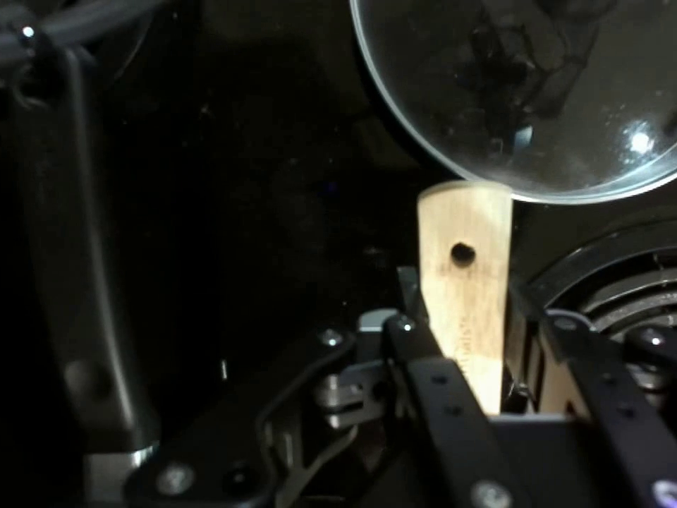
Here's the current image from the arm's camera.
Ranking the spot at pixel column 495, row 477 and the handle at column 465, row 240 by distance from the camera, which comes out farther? The handle at column 465, row 240.
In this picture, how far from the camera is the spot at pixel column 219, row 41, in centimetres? 26.8 cm.
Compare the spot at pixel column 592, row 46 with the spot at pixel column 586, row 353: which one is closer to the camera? The spot at pixel column 586, row 353.
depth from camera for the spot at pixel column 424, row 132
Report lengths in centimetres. 23.7 cm.
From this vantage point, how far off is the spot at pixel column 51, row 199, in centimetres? 20.7 cm.
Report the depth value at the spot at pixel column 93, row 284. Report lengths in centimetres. 21.4 cm.
